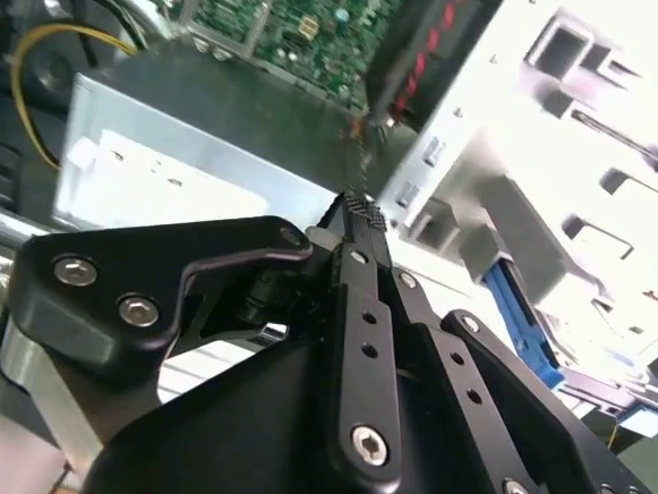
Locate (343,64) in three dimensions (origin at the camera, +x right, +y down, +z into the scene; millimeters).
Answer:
(10, -128, 314)

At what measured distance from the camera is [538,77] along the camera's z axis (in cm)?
32.5

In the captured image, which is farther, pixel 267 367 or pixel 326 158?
pixel 326 158

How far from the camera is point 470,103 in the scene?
0.17 meters

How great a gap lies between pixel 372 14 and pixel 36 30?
21.2cm

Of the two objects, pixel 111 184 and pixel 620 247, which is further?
pixel 620 247

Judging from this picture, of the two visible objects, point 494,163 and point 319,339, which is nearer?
point 319,339

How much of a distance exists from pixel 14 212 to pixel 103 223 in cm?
4.3

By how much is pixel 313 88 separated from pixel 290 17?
4.9cm

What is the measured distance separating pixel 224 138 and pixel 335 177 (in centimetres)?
5.8

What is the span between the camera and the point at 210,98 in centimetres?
23.4

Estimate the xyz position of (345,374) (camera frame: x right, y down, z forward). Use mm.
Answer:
(3, 21, 74)

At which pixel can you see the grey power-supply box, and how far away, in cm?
(179, 150), 20.4 cm

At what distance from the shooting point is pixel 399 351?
0.10 metres

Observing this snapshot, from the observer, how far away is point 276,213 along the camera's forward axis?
0.719ft

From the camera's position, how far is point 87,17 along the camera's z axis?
309 mm

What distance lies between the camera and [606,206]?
14.77 inches

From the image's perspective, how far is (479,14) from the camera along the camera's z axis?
166mm
